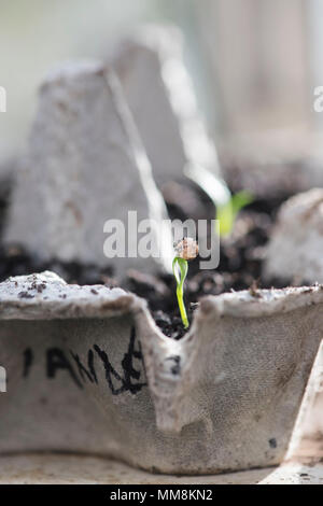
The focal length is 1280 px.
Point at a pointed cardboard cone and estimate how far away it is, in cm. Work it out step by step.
Location: (87, 177)
Opposite edges: (72, 62), (100, 265)
Size in the image = √((100 - 72)² + (265 - 62)²) = 205 px
Actual size ≈ 4.2 cm
Depth = focal length · actual size / size in the image = 1280 · 4.2 / 205 = 26.2 cm
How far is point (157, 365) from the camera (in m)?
0.193
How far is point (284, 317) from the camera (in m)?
0.204
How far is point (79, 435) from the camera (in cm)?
22.6
